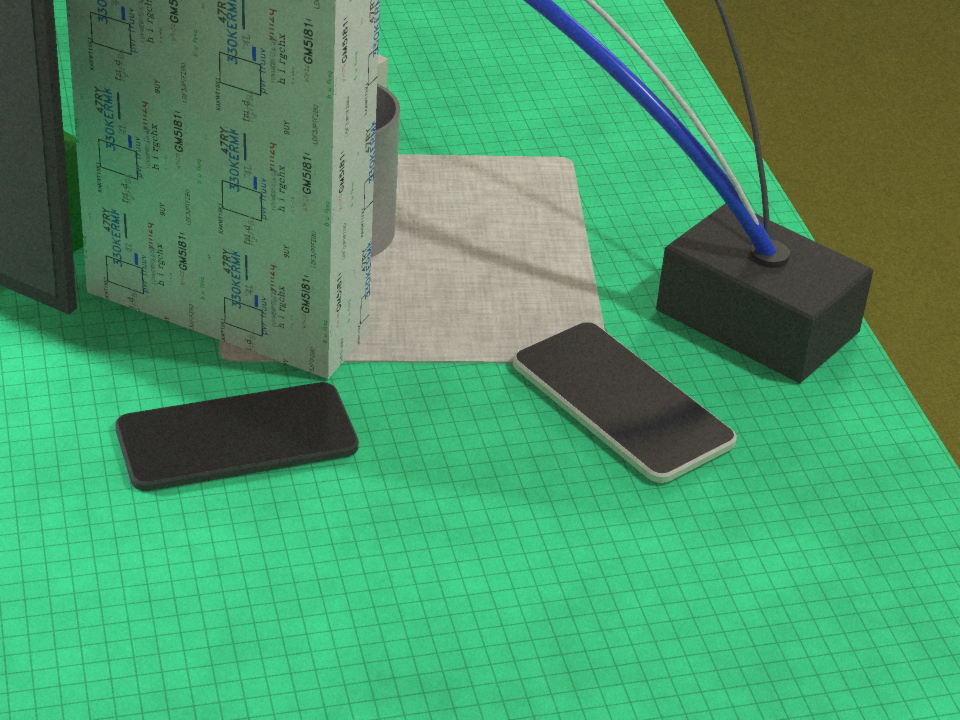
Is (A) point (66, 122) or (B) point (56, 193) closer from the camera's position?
(B) point (56, 193)

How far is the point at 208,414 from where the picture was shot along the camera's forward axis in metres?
1.339

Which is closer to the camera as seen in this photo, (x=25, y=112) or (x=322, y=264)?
(x=25, y=112)

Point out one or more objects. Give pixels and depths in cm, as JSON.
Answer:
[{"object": "phone", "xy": [235, 436], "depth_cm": 132.4}]

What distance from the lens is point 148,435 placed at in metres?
1.319

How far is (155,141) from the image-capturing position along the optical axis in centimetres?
133.3

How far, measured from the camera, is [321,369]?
54.43 inches

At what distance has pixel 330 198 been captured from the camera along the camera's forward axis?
129.3 cm

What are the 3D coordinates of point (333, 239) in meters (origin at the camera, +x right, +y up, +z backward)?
(-0.095, 0.078, -1.317)

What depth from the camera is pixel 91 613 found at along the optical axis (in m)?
1.204

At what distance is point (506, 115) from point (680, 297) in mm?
295

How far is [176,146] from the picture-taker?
132.7cm

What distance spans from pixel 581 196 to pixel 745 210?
208mm

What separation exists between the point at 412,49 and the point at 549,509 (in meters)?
0.581

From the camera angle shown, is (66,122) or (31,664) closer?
(31,664)

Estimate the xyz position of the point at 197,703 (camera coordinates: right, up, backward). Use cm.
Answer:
(-16.0, -19.5, -115.5)

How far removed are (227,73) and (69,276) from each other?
160 mm

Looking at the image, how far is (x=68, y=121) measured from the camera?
1.621 meters
